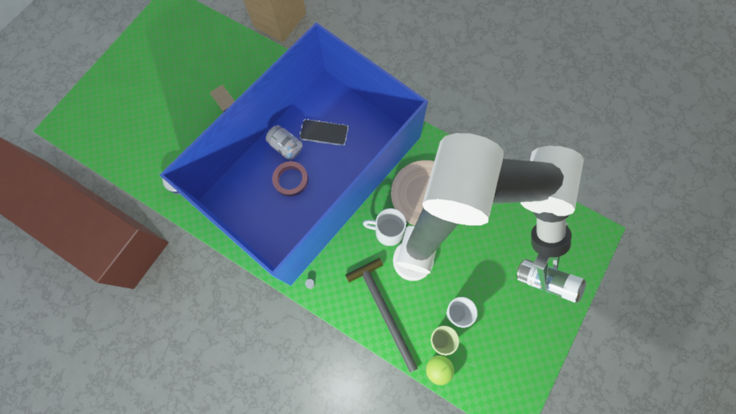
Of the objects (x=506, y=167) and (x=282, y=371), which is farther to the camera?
(x=282, y=371)

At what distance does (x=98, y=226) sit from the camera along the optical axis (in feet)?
6.114

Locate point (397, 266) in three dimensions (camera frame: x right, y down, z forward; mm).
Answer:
(82, 167, 1180)

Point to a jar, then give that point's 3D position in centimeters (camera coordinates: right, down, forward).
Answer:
(284,142), at (-24.8, -19.2, 125.8)

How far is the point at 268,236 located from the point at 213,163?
0.264m

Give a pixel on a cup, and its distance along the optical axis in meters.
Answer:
[444,340], 1.151 meters

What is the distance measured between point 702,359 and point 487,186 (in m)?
2.090

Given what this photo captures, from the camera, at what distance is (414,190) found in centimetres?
127.6

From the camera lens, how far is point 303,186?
1.262 m

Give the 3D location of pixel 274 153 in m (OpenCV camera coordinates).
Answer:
(-0.292, -0.168, 1.322)

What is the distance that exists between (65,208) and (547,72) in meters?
2.522

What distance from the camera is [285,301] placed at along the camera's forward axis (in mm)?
2035

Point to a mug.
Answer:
(388, 227)

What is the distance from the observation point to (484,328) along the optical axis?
116.1cm

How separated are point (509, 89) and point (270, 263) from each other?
174.1 cm

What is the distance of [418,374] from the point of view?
1.132 meters

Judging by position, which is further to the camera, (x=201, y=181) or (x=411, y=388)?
(x=411, y=388)

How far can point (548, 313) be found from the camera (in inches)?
46.03

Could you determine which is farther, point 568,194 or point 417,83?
point 417,83

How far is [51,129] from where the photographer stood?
53.81 inches
